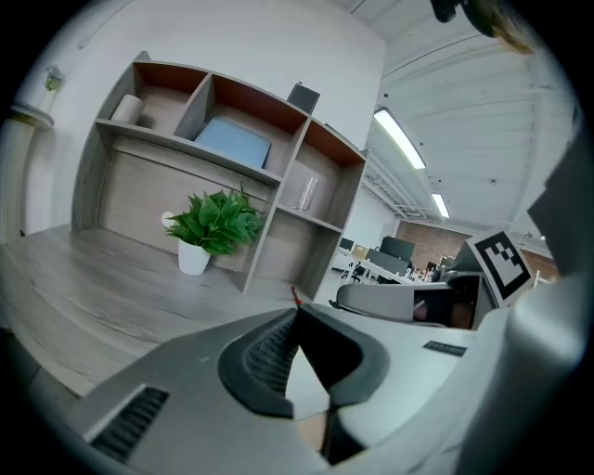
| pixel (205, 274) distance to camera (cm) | 38 |
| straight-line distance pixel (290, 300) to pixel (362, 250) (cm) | 253 |
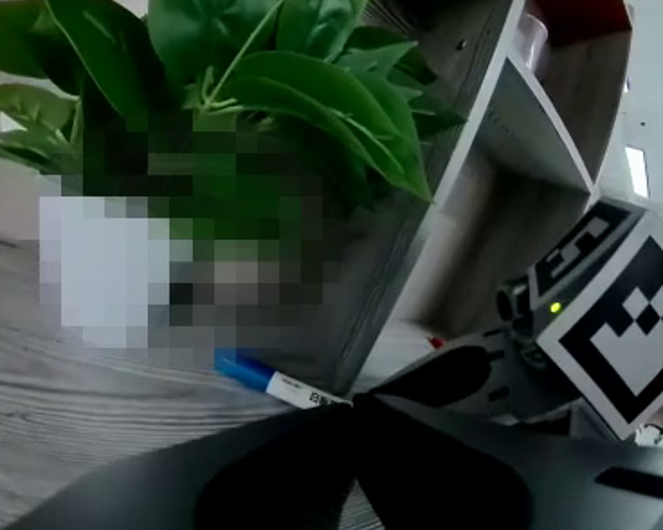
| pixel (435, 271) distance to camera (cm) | 37 |
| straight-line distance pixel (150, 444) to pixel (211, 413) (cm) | 4 |
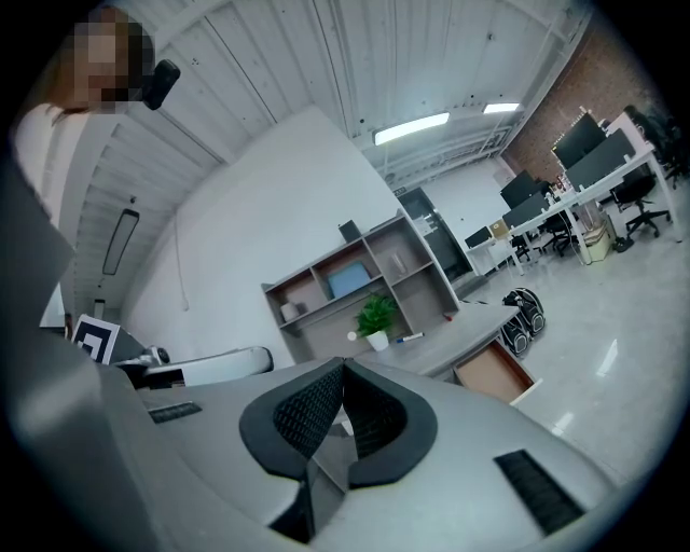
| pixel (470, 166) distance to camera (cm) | 320 |
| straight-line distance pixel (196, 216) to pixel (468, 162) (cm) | 576 |
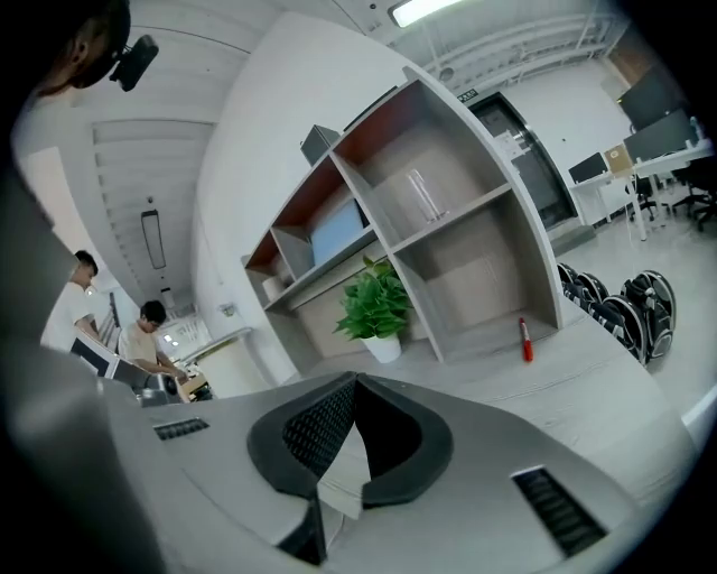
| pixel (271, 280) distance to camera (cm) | 65 |
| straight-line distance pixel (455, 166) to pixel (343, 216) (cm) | 32 |
